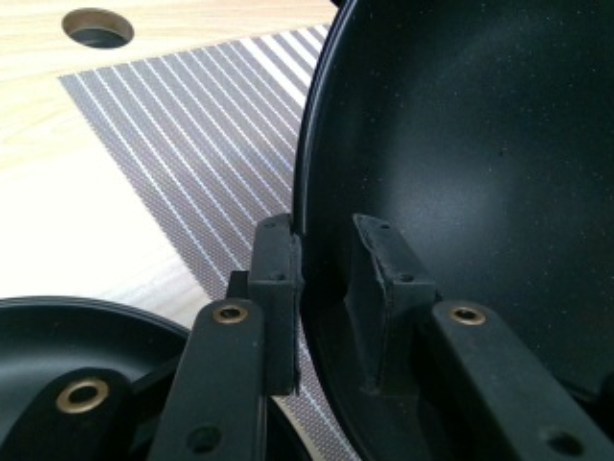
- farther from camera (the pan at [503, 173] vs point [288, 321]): The pan at [503, 173]
